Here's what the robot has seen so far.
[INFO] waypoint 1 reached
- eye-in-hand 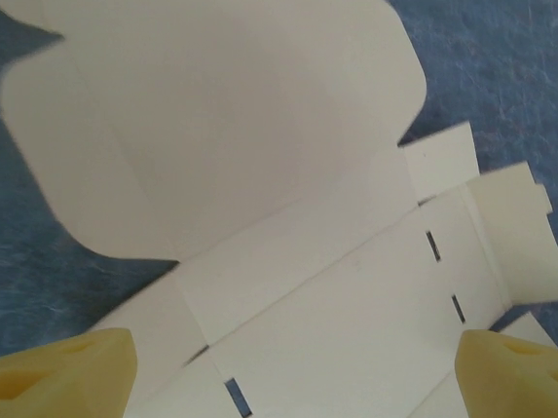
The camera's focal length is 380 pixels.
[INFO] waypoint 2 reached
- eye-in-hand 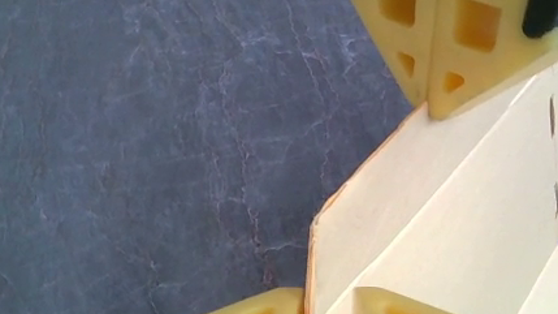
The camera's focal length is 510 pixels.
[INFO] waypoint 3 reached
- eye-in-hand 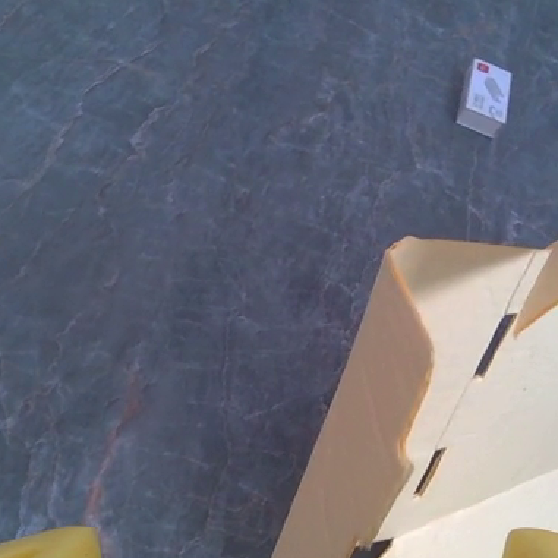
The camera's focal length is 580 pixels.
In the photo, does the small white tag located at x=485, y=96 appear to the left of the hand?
no
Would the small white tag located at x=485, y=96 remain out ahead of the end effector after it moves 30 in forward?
no
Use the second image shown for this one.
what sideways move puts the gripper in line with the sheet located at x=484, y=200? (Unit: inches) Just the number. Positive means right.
+2.1
